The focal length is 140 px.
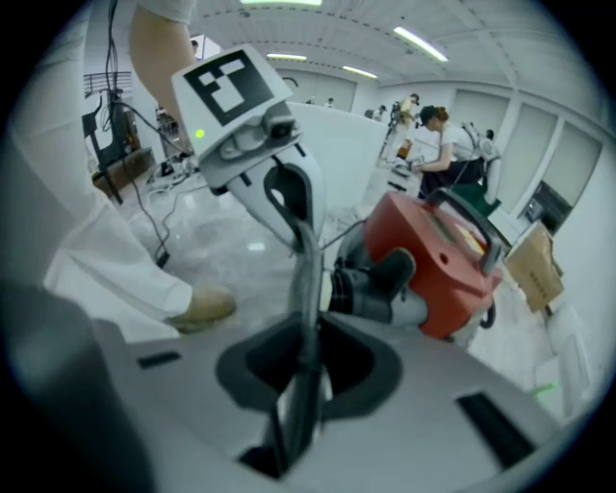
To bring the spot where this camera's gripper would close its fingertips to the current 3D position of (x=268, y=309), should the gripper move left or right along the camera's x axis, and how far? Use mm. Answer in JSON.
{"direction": "left", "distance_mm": 139}

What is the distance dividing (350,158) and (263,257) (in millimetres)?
718

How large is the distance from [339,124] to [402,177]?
202.8 centimetres

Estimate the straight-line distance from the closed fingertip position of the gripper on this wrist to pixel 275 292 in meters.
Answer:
0.432

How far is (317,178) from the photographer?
0.145m

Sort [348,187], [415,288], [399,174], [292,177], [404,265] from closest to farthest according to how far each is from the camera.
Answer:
[404,265]
[415,288]
[292,177]
[348,187]
[399,174]

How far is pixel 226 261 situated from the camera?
551 mm

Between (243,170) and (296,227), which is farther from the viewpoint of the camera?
(296,227)

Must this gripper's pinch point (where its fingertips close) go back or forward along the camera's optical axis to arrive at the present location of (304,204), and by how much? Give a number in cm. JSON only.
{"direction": "forward", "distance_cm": 4.3}

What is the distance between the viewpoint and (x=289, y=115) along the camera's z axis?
9.4 cm

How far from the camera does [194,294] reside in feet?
1.212

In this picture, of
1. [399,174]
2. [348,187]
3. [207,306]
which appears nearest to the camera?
[207,306]

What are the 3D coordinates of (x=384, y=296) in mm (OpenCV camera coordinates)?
(65, 48, 117)

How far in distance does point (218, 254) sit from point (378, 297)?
0.644 meters

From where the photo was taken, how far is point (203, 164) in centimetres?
9.7

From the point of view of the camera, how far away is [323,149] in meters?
0.702

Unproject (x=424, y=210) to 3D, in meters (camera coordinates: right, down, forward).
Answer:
(0.159, -0.045, 0.170)

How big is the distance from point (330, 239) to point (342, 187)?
0.385 metres

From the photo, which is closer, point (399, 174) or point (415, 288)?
point (415, 288)

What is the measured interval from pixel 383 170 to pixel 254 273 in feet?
7.958

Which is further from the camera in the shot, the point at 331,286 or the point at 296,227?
the point at 296,227

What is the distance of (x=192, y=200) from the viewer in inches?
32.20

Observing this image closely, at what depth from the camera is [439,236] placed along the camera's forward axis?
0.416ft

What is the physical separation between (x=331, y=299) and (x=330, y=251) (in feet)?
1.864

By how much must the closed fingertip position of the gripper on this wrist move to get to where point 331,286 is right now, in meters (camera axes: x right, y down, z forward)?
(0.024, -0.015, 0.014)

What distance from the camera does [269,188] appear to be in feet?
0.426

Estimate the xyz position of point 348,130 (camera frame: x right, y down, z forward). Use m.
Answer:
(0.197, -0.586, 0.635)
